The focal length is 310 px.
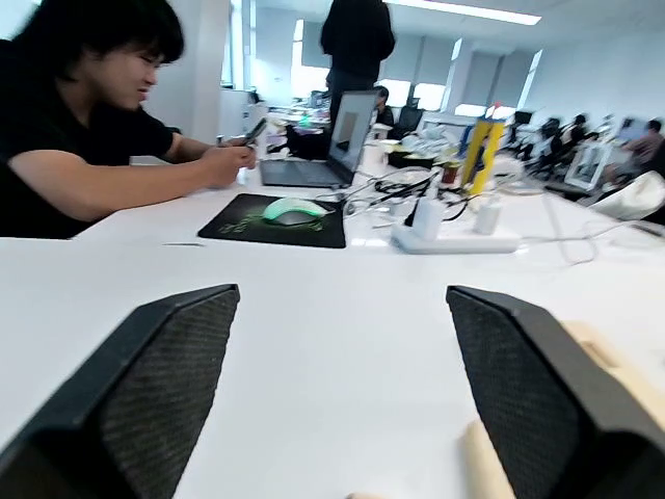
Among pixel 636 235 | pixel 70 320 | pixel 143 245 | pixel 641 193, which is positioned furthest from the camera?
pixel 641 193

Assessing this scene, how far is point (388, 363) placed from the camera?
0.930 ft

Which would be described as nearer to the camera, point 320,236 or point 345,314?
point 345,314

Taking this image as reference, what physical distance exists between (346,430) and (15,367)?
0.254 meters

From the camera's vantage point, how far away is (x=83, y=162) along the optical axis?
1.784ft

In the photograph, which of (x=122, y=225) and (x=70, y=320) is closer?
(x=70, y=320)

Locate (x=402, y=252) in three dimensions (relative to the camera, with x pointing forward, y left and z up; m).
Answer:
(0.524, -0.106, 0.035)

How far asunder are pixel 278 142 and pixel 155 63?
0.621 m

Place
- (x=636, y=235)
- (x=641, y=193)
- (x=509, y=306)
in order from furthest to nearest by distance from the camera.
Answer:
(x=641, y=193)
(x=636, y=235)
(x=509, y=306)

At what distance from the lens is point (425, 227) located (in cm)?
51.0

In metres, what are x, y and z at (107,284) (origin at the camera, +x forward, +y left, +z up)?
(0.346, 0.254, -0.012)

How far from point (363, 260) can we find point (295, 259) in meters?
0.102

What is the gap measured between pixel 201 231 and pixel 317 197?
1.088ft

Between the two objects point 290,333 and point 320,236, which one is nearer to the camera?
point 290,333

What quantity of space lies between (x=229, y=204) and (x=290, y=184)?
0.727ft

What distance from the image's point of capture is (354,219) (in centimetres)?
65.2

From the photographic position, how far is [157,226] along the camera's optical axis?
0.517 meters

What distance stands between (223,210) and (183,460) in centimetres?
60.6

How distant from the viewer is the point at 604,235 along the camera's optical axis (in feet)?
2.285

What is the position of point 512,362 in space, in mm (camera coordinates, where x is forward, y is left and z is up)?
(65, -36, -18)

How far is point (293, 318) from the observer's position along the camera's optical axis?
0.328 m

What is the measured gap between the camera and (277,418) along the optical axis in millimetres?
223

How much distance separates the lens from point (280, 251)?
18.73 inches
